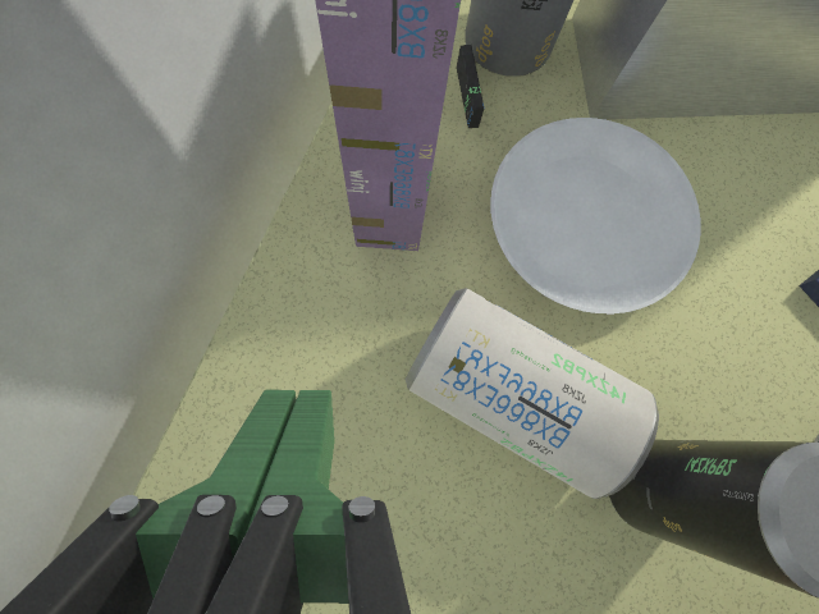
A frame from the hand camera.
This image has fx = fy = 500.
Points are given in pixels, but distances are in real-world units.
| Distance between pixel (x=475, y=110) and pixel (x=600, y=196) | 10.3 centimetres |
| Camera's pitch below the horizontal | 75 degrees |
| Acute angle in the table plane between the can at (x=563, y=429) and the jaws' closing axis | 30 degrees |
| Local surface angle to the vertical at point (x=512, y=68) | 0 degrees |
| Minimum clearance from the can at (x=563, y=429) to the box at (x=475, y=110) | 13.0 centimetres |
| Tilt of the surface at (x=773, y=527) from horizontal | 45 degrees |
